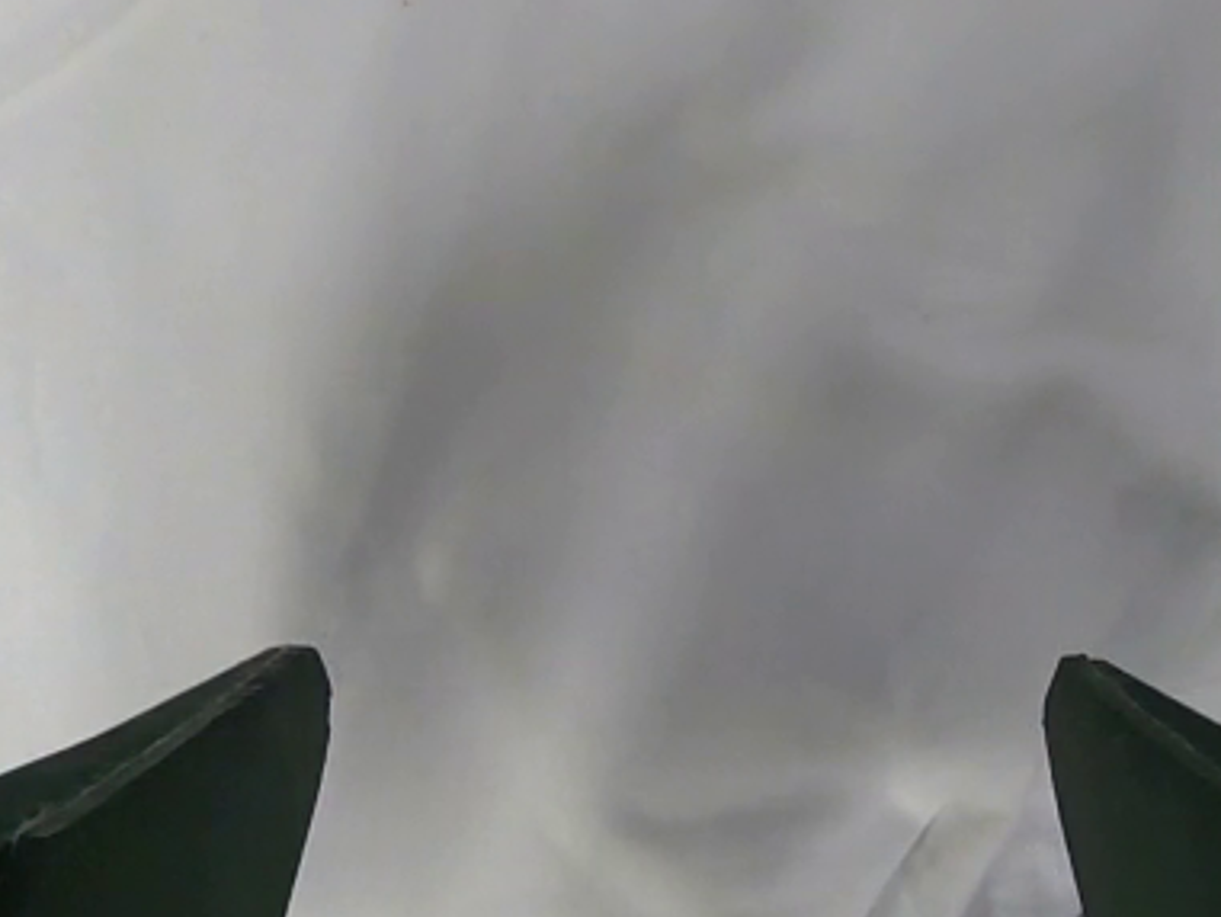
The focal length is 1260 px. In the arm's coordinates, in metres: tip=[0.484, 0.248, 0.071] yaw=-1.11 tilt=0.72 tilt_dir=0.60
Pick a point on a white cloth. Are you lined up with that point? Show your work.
White cloth: at (709, 267)
Going straight down, the gripper lands at: (698, 644)
Error right in the picture ≈ 0.001 m
Error up in the picture ≈ 0.050 m
Picture right, in the arm's axes = (cos(yaw), sin(yaw)) = (cos(-1.11), sin(-1.11)) = (0.445, -0.896)
Picture up, in the arm's axes = (-sin(yaw), cos(yaw)) = (0.896, 0.445)
Move = error right * picture right + error up * picture up = 0.001 * (0.445, -0.896) + 0.050 * (0.896, 0.445) = (0.045, 0.021) m
New position = tip + move = (0.484, 0.248) + (0.045, 0.021) = (0.529, 0.269) m
Distance to move = sqrt(0.045^2 + 0.021^2) = 0.050 m
Lined up (within 0.02 m)? 0.050 >= 0.02, so no
